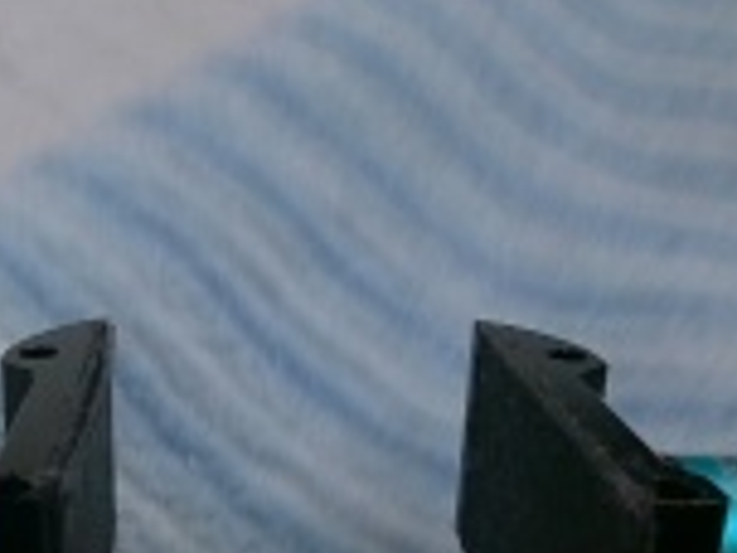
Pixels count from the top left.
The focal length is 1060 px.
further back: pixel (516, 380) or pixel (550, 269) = pixel (550, 269)
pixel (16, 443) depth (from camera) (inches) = 3.0
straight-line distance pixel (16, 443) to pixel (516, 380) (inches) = 1.7
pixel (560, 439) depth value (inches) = 3.4
